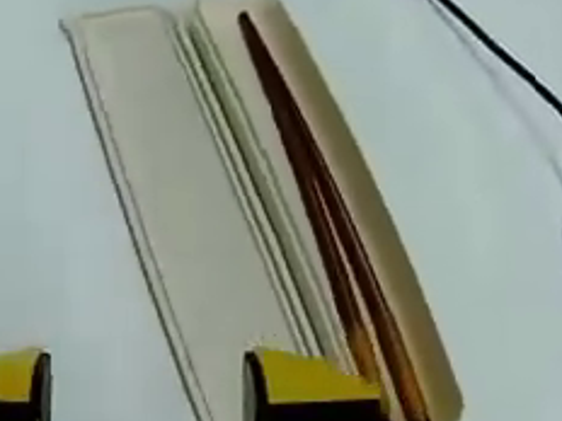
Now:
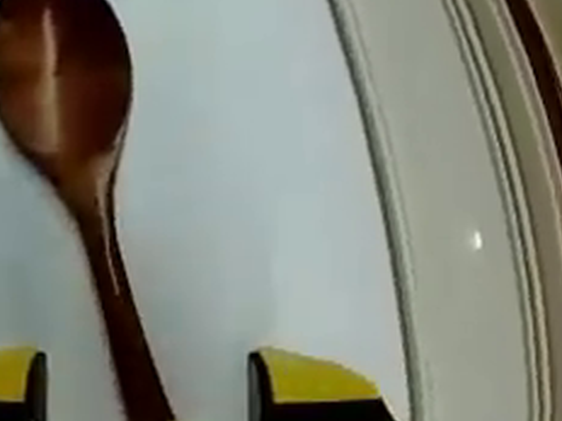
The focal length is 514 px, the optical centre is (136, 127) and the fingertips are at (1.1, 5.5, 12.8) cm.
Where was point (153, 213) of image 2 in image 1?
out of view
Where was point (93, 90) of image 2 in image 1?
out of view
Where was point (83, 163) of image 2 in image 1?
out of view
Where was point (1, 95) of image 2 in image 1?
out of view
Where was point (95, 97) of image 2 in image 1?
out of view
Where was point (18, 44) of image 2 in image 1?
out of view
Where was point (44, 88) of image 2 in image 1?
out of view
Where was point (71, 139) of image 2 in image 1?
out of view
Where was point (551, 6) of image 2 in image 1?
[294, 61]
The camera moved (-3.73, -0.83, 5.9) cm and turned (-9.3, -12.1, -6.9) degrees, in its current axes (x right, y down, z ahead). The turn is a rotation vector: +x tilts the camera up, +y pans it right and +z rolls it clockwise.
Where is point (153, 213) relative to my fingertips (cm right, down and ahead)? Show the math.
Same point in image 1: out of view, so can't triangulate
Depth by eye ≈ 13.8 cm
Right of the camera = (x − centre x) × depth ÷ focal length = (153 − 136) × 13.8 ÷ 514 = 0.5 cm
Down from the camera = (y − centre y) × depth ÷ focal length = (213 − 127) × 13.8 ÷ 514 = 2.3 cm
From the fingertips = (right, down, depth) − fingertips = (0.5, 2.3, 13.8) − (1.1, 5.5, 12.8) = (-0.6, -3.2, 1.0) cm
Would the fingertips close on that exact spot? no
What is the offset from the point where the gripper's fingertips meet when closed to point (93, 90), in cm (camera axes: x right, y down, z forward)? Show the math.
Same point in image 1: out of view, so can't triangulate
Depth by eye ≈ 13.8 cm
Right of the camera = (x − centre x) × depth ÷ focal length = (93 − 136) × 13.8 ÷ 514 = -1.2 cm
Down from the camera = (y − centre y) × depth ÷ focal length = (90 − 127) × 13.8 ÷ 514 = -1.0 cm
From the fingertips = (right, down, depth) − fingertips = (-1.2, -1.0, 13.8) − (1.1, 5.5, 12.8) = (-2.3, -6.5, 1.0) cm
Would the fingertips close on that exact spot? no
